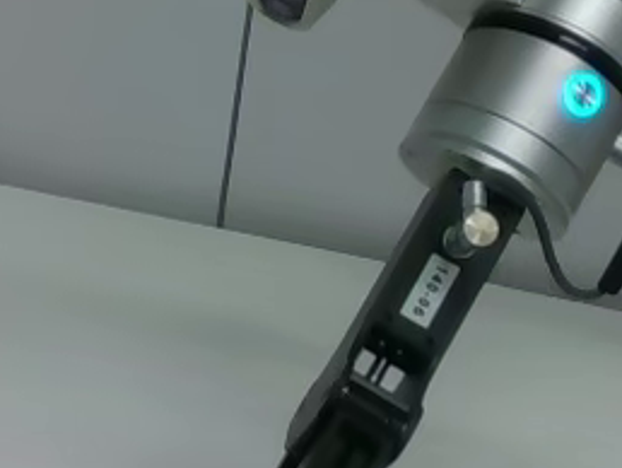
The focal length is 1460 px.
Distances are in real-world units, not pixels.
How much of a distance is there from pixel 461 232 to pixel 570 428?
25.6cm

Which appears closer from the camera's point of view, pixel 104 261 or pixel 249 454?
pixel 249 454

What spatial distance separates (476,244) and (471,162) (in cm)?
2.5

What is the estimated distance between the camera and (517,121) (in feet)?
1.403

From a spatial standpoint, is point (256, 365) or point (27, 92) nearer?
point (256, 365)

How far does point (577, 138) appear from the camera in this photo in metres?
0.431

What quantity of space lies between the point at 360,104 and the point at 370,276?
0.345 ft

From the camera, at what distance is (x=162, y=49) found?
33.40 inches

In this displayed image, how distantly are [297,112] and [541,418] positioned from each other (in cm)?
26.7

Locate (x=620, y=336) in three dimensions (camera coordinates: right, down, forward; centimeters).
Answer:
(15.7, 5.2, 76.9)

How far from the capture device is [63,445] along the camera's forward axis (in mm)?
562

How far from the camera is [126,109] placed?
86.1cm

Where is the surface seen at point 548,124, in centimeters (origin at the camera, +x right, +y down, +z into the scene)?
(6.7, -3.1, 42.8)

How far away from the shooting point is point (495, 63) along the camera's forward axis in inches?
17.33

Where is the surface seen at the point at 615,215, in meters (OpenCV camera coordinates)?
(0.167, -0.010, 0.834)

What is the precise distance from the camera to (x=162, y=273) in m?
0.757

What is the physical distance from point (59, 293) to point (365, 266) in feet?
0.606

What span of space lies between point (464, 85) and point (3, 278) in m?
0.344

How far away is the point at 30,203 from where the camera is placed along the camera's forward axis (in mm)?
832

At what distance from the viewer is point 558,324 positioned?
0.776 meters

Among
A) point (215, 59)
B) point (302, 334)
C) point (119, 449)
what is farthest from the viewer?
point (215, 59)

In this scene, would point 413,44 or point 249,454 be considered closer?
point 249,454

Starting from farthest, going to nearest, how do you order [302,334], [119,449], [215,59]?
[215,59], [302,334], [119,449]
